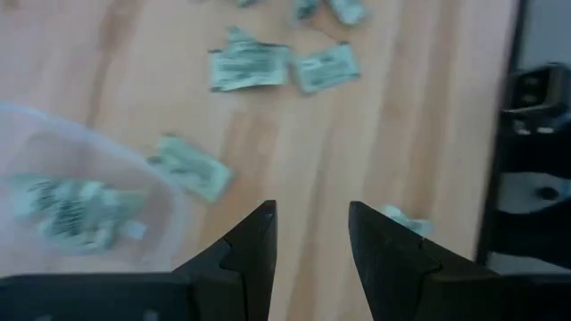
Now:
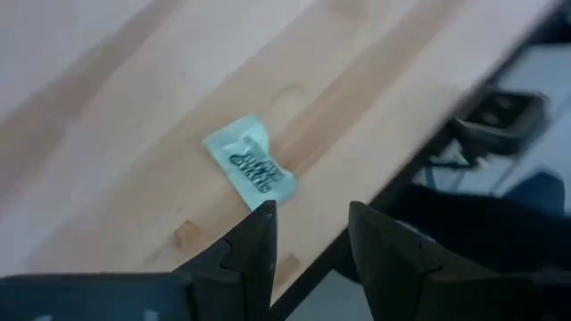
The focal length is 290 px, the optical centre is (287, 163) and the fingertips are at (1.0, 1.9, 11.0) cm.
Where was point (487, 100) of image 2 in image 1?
[518, 84]
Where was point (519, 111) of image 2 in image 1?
[546, 83]
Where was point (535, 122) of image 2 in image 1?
[563, 84]
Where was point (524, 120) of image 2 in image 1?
[553, 88]
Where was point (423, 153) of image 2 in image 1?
[500, 143]
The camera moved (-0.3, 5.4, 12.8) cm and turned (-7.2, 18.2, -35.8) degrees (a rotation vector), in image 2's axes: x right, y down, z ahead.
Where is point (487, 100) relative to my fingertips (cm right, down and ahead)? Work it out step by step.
In image 1: (518, 84)
Lens distortion: small
Corrected for the turn = (518, 84) rotated by (7.2, -18.2, 35.8) degrees = (412, 166)
Disparity in x = 412 - 487 = -75 px
Pixels from centre = 412 - 287 = 125 px
Depth = (focal length * move right - pixels from centre * move ahead) / disparity = (290 * (-0.3) - 125 * 12.8) / (-75) = (-87 - 1600) / (-75) = -1687 / (-75) = 22.5 cm
Right of the camera ~ 15.7 cm
Down from the camera ~ -4.9 cm
Offset = (right, down, depth) - fingertips = (15.7, -4.9, 22.5) - (1.0, 1.9, 11.0) = (14.7, -6.8, 11.5) cm
Between the fingers? no
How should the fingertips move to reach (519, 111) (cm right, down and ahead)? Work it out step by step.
In image 1: (546, 83)
Lens distortion: small
Corrected for the turn = (546, 83) rotated by (7.2, -18.2, 35.8) degrees = (426, 178)
Disparity in x = 426 - 519 = -93 px
Pixels from centre = 426 - 287 = 139 px
Depth = (focal length * move right - pixels from centre * move ahead) / disparity = (290 * (-0.3) - 139 * 12.8) / (-93) = (-87 - 1779.2) / (-93) = -1866.2 / (-93) = 20.1 cm
Right of the camera ~ 16.3 cm
Down from the camera ~ -3.6 cm
Offset = (right, down, depth) - fingertips = (16.3, -3.6, 20.1) - (1.0, 1.9, 11.0) = (15.3, -5.5, 9.1) cm
Between the fingers? no
